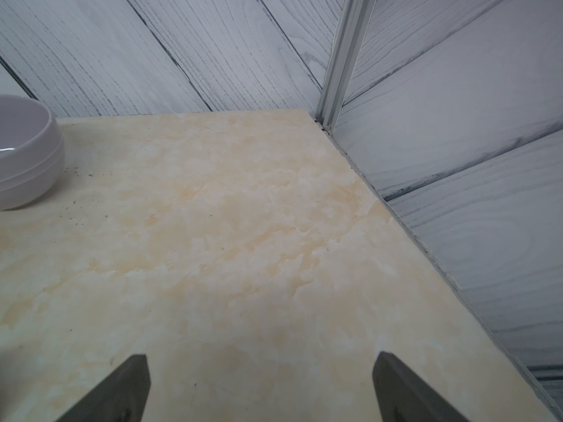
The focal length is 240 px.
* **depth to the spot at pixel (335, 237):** 24.9 centimeters.
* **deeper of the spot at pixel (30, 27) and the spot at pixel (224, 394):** The spot at pixel (30, 27).
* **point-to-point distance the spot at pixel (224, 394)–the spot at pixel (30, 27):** 43.6 centimeters.
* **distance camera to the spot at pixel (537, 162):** 23.1 centimeters.
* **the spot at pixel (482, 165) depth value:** 26.4 centimeters.
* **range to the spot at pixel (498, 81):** 25.7 centimeters.
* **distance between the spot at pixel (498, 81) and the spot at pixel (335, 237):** 21.4 centimeters.
